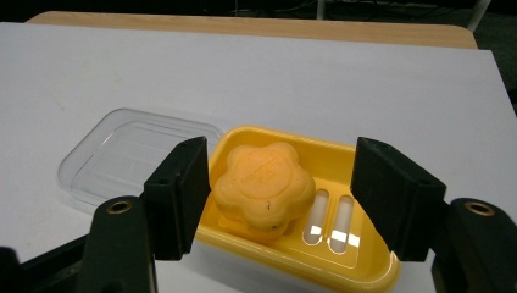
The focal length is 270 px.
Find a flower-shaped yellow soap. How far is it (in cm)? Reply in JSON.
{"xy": [262, 192], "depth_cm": 15.7}
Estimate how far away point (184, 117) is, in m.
0.273
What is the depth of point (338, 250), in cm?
16.9
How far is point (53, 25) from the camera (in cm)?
46.7
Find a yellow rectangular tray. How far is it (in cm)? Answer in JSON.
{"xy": [360, 270], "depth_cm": 15.9}
